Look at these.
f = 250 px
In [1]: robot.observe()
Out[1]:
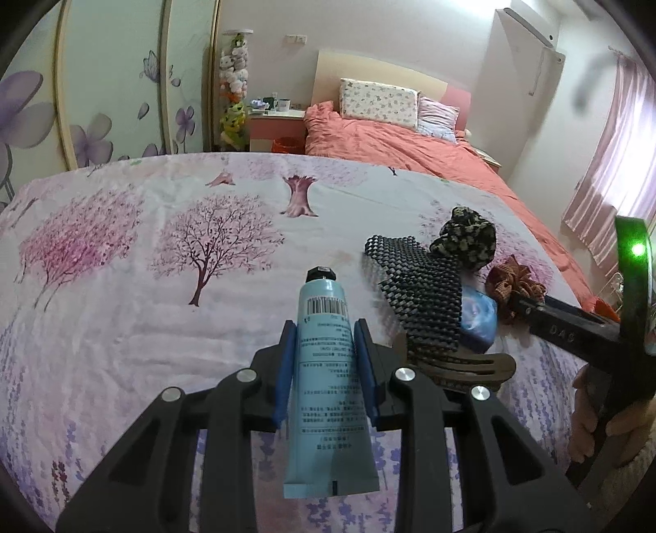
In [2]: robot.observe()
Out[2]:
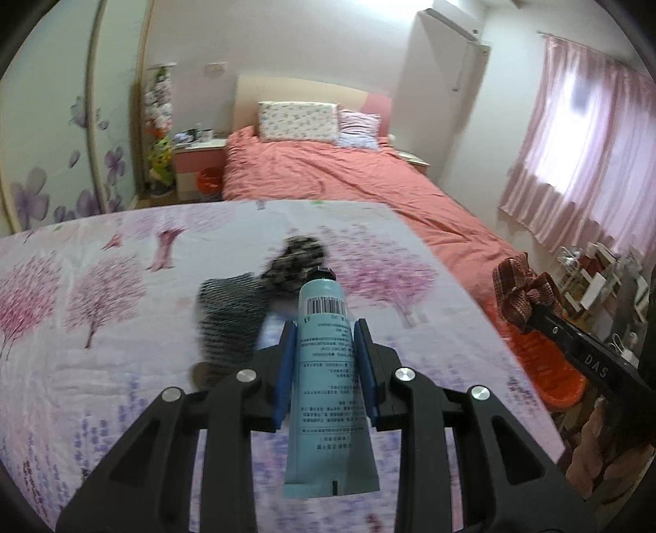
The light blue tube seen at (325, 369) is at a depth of 0.093 metres.
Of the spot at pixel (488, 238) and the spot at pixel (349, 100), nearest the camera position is the spot at pixel (488, 238).
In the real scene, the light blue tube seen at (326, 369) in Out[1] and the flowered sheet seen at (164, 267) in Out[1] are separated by 0.167 metres, point to point.
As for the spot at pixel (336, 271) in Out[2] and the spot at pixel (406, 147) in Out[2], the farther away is the spot at pixel (406, 147) in Out[2].
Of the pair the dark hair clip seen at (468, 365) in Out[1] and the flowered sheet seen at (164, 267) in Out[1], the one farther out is the flowered sheet.
